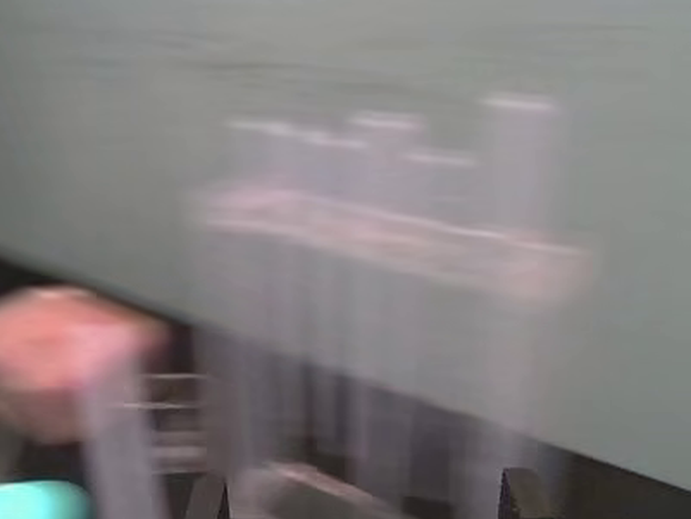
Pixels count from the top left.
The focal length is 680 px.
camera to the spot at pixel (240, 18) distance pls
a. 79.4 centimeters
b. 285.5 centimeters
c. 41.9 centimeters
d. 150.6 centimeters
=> a
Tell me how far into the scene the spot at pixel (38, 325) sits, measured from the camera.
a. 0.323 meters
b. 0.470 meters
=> b
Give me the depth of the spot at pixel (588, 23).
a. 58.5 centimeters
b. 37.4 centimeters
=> a
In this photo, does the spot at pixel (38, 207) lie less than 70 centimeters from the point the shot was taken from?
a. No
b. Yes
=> a
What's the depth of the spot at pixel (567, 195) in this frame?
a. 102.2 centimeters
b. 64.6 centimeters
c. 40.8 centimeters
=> b
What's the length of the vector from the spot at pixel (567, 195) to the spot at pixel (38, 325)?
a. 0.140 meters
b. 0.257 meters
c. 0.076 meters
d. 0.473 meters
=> d
